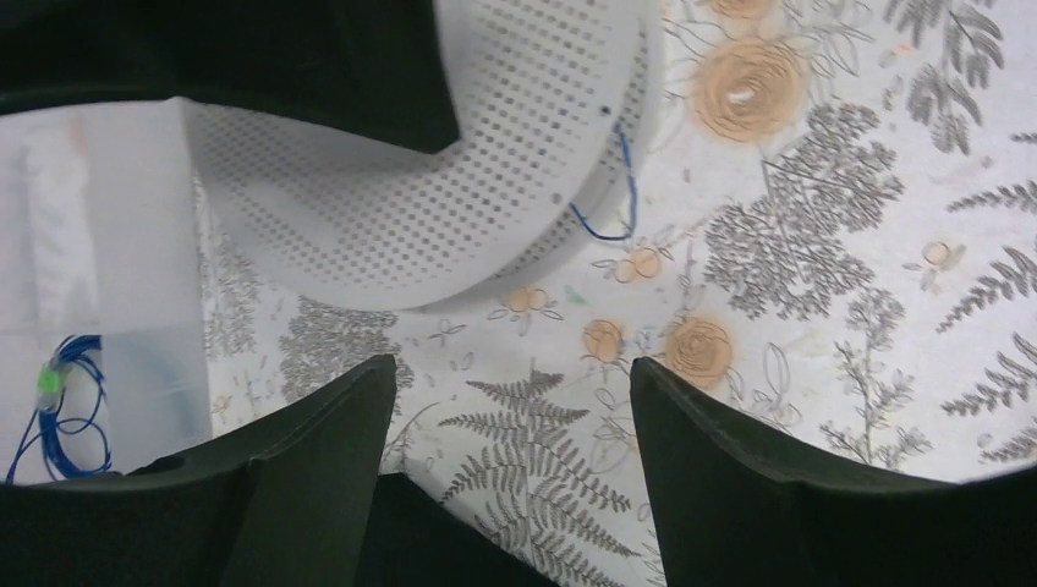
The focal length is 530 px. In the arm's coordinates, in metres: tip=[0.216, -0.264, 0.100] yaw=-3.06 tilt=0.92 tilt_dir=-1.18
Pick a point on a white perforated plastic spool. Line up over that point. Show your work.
White perforated plastic spool: pixel (376, 225)
Going straight down, the gripper lands at: (592, 339)
Offset right in the image ≈ -0.065 m
Offset up in the image ≈ 0.044 m
Image right, in the arm's axes = (cos(yaw), sin(yaw)) = (cos(-3.06), sin(-3.06)) = (-0.997, -0.082)
Image up, in the arm's axes = (-sin(yaw), cos(yaw)) = (0.082, -0.997)
Move = offset right * image right + offset up * image up = -0.065 * (-0.997, -0.082) + 0.044 * (0.082, -0.997) = (0.068, -0.039) m
New position = tip + move = (0.216, -0.264) + (0.068, -0.039) = (0.284, -0.303) m
Length of the move = sqrt(0.068^2 + (-0.039)^2) = 0.078 m
Lined up before the move (within 0.02 m)? 0.078 >= 0.02, so no
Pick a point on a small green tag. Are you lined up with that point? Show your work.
Small green tag: pixel (48, 384)
Going straight down, the gripper lands at: (592, 339)
Offset right in the image ≈ -0.381 m
Offset up in the image ≈ -0.044 m
Image right, in the arm's axes = (cos(yaw), sin(yaw)) = (cos(-3.06), sin(-3.06)) = (-0.997, -0.082)
Image up, in the arm's axes = (-sin(yaw), cos(yaw)) = (0.082, -0.997)
Move = offset right * image right + offset up * image up = -0.381 * (-0.997, -0.082) + (-0.044) * (0.082, -0.997) = (0.376, 0.075) m
New position = tip + move = (0.216, -0.264) + (0.376, 0.075) = (0.592, -0.189) m
Length of the move = sqrt(0.376^2 + 0.075^2) = 0.383 m
Lined up (within 0.02 m)? 0.383 >= 0.02, so no
